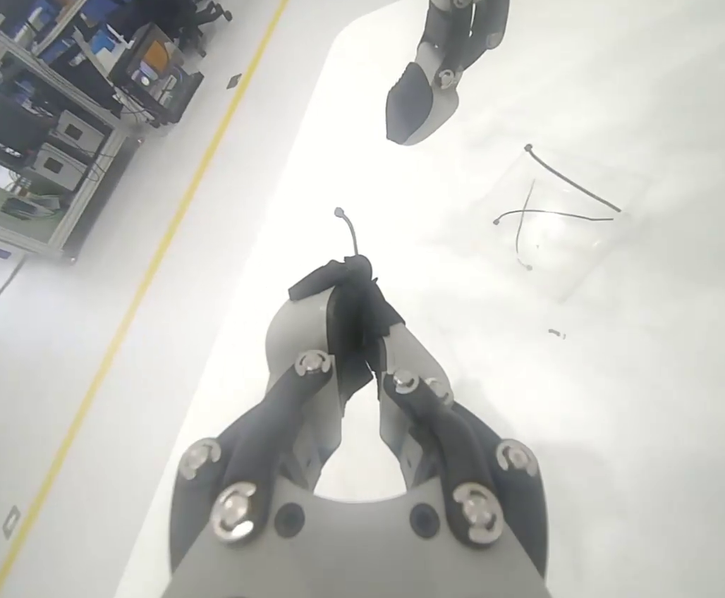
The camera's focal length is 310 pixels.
point 134,33 range from camera: 8.4 ft
measured depth of point 145,175: 8.1 ft
depth order point 152,405 vs point 123,126 - farther: Point 123,126
point 125,566 depth (from camera): 4.0 ft
